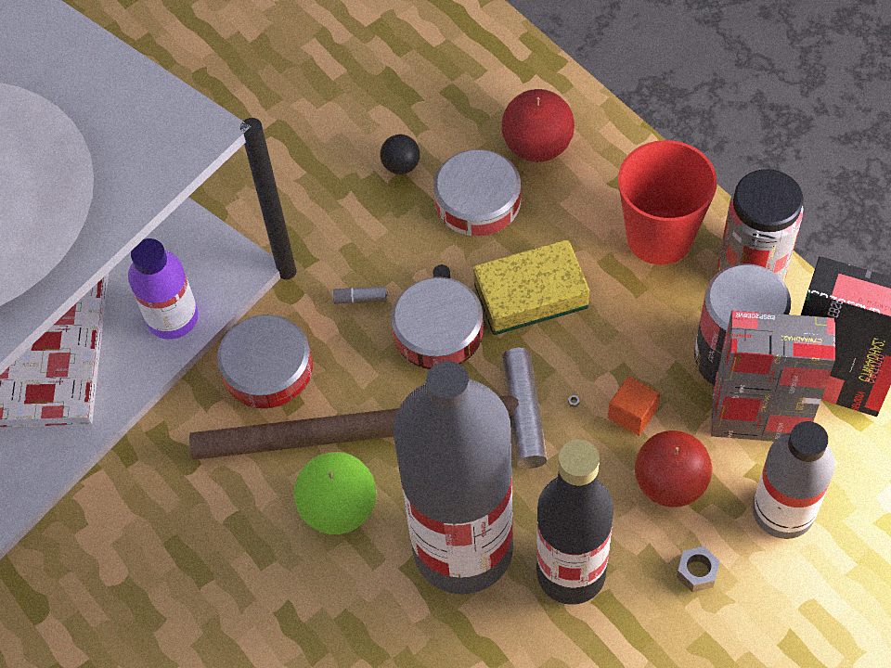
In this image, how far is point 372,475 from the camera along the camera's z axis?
4.652ft

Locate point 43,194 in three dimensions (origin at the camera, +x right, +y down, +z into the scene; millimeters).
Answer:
(-331, -115, 1296)

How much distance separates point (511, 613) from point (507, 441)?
0.240 meters

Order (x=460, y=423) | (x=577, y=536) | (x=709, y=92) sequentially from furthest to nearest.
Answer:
1. (x=709, y=92)
2. (x=577, y=536)
3. (x=460, y=423)

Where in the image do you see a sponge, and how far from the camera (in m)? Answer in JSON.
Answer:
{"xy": [531, 287], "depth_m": 1.470}

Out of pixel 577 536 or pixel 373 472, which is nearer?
pixel 577 536

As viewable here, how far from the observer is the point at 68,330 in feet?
4.838

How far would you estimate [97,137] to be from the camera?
133.0 centimetres

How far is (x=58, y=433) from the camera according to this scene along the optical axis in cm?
143.9

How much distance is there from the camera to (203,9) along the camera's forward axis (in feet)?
5.576

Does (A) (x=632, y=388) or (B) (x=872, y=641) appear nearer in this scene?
(B) (x=872, y=641)

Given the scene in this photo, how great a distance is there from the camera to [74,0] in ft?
5.624

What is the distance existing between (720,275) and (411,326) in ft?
0.935

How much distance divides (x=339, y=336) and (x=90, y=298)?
0.238 meters

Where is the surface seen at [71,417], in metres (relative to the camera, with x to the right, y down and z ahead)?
(-0.339, 0.075, 1.429)

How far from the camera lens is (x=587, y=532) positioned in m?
1.223

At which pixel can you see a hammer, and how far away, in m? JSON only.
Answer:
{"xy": [381, 424], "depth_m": 1.416}

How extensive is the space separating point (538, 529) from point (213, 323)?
40.7 centimetres

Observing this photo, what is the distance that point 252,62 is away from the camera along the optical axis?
1660 mm
